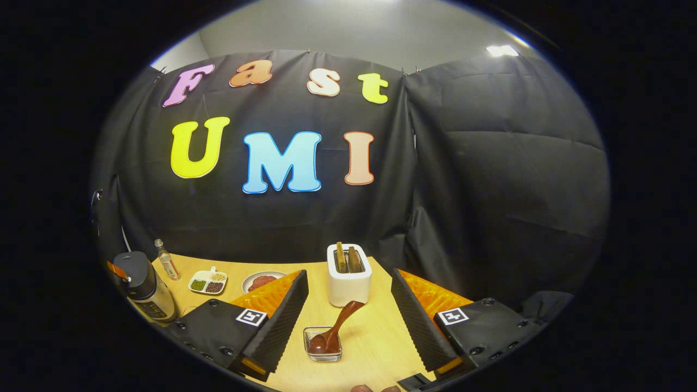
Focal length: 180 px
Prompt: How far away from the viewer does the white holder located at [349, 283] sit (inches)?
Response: 16.6 inches

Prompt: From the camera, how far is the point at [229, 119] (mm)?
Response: 556 millimetres

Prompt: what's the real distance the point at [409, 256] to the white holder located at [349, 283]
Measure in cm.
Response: 60.5 centimetres

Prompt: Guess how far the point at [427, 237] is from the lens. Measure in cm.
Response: 84.9 centimetres

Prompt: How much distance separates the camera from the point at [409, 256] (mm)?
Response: 906 millimetres

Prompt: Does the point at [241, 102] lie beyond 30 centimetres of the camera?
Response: Yes

